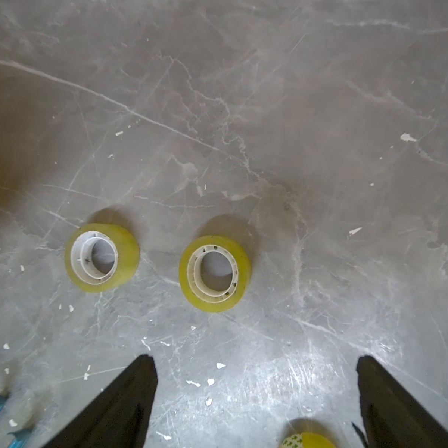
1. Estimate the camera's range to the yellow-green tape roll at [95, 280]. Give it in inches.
7.1
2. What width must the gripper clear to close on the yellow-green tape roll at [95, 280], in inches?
2.0
